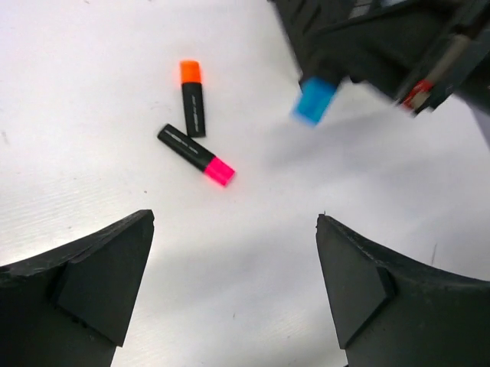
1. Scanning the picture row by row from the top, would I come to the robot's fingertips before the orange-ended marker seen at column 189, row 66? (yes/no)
No.
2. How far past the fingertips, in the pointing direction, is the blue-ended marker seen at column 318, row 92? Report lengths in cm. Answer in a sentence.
Measured along the approach axis, the fingertips are short of the blue-ended marker seen at column 318, row 92 by 13.1 centimetres.
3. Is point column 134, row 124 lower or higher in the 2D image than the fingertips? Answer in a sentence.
In the 2D image, point column 134, row 124 appears higher than the fingertips.
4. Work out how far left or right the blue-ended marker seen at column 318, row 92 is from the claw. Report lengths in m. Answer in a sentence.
The left/right gap between the gripper fingers and the blue-ended marker seen at column 318, row 92 measures 0.064 metres right.
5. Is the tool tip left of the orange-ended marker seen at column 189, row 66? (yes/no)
No.
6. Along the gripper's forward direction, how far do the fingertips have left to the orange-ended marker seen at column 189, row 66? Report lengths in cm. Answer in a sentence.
Looking down the gripper's axis, the fingertips are behind the orange-ended marker seen at column 189, row 66 by 28.7 centimetres.
